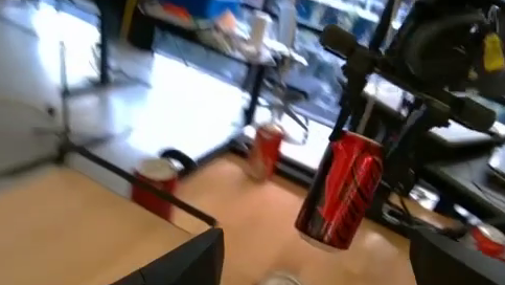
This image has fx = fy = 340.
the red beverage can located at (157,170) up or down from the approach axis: down
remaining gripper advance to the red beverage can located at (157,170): 13.8 inches
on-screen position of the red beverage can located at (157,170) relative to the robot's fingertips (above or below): above
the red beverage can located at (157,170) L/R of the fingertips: left
